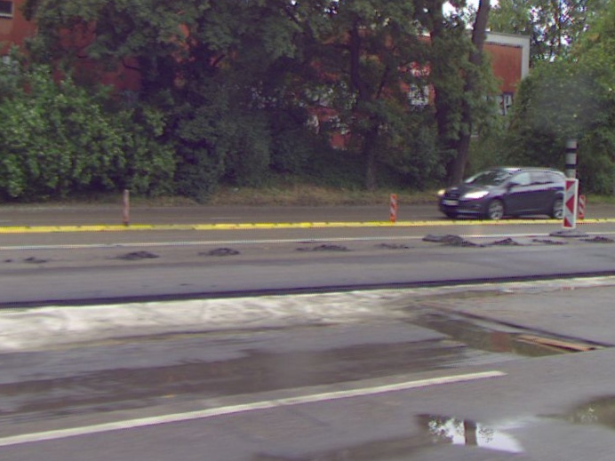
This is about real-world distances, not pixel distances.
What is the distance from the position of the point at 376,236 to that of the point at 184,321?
26.6 ft

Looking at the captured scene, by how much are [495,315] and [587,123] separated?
94.2ft

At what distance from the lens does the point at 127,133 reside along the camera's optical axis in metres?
24.1

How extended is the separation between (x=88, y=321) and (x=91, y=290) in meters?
1.25

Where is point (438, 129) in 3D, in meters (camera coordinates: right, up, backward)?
(4.75, 3.61, -32.71)

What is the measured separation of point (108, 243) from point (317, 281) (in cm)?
401

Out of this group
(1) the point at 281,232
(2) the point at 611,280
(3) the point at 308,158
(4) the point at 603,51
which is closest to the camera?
(2) the point at 611,280

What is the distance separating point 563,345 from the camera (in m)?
7.85

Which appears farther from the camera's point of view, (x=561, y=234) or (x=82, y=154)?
(x=82, y=154)

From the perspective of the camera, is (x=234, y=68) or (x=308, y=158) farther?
(x=308, y=158)

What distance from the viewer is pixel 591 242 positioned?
16.4m

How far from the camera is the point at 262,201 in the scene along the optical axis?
26.2m

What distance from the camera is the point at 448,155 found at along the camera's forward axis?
3355 centimetres

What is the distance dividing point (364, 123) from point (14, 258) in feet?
67.3

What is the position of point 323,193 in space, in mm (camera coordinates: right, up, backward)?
(478, 1189, -28527)

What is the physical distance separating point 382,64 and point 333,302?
72.2ft

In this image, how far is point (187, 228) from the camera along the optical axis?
16.2m

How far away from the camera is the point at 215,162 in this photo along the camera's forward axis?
26.4 metres

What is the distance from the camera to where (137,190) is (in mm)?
24674

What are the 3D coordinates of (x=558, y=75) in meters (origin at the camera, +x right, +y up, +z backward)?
(10.03, 6.05, -36.22)

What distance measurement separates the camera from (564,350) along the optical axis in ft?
24.7

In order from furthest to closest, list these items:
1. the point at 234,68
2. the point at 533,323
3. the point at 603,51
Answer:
1. the point at 603,51
2. the point at 234,68
3. the point at 533,323

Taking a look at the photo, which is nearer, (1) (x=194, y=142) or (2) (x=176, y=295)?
(2) (x=176, y=295)
